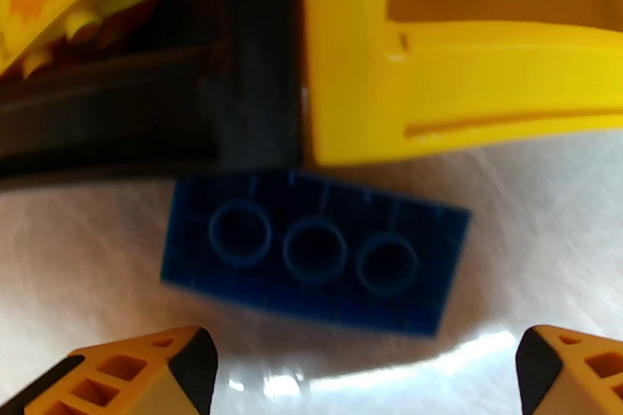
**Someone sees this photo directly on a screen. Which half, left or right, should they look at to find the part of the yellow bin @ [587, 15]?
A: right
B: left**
A

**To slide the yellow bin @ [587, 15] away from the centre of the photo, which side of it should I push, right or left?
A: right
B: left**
B

